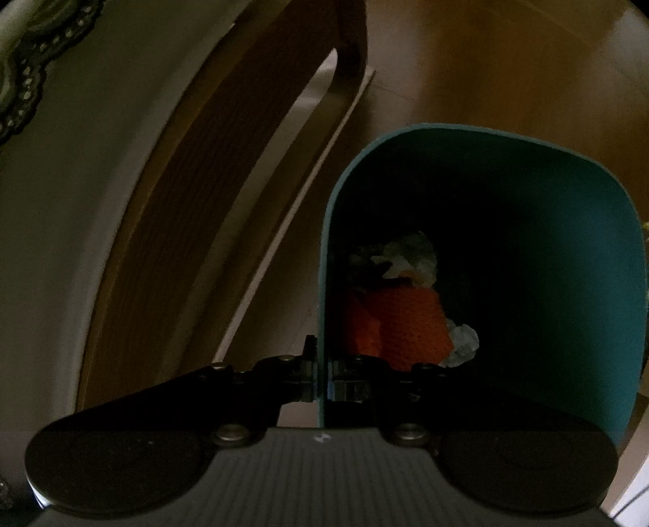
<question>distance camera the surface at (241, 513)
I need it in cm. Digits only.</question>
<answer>3.7</answer>
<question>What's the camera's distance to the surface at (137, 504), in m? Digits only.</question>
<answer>0.034</answer>
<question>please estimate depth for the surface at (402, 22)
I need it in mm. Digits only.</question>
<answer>440</answer>
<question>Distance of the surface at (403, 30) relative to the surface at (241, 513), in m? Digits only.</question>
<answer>0.678</answer>
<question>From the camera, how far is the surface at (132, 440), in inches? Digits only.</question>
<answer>1.9</answer>
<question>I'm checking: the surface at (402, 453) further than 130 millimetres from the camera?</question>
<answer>No.</answer>
